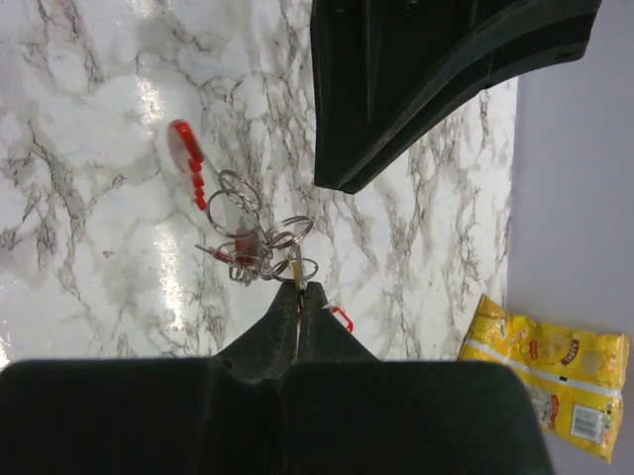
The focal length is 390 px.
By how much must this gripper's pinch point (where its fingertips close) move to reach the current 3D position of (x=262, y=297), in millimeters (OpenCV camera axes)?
(-60, 46, 295)

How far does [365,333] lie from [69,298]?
0.346 metres

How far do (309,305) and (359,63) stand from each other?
0.104 metres

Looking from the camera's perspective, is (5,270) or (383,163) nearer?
(383,163)

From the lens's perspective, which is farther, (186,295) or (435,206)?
(435,206)

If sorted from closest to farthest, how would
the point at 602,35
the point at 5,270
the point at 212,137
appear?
the point at 5,270 → the point at 212,137 → the point at 602,35

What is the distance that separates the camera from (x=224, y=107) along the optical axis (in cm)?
39.7

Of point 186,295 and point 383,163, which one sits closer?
point 383,163

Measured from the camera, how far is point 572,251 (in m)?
0.578

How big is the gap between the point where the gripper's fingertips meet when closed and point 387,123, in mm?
76

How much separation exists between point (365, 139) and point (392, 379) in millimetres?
143

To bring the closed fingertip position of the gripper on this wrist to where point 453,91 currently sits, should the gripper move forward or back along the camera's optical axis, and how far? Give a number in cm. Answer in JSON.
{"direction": "forward", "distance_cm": 2.3}

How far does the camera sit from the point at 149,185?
1.217ft

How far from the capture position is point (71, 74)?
0.330 m

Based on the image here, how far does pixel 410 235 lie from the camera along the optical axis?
0.544 meters

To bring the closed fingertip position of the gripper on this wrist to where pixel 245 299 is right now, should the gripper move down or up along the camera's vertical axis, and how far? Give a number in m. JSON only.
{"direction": "down", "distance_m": 0.047}

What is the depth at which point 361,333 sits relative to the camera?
0.522 metres

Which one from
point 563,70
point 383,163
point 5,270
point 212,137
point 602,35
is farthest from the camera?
point 563,70

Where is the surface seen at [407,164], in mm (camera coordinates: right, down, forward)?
(119, -101, 526)

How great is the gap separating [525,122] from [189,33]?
1.715 ft

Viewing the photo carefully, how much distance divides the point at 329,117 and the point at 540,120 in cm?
56.5

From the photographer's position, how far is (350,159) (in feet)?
0.555

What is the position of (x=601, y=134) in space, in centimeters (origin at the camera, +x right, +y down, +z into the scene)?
(38.9, -14.6, 53.0)

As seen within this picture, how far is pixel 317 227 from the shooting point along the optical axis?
0.469m

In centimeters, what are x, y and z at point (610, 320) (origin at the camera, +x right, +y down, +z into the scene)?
(40.9, 11.3, 53.9)

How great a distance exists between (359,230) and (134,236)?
0.861 feet

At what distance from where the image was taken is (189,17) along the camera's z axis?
14.55 inches
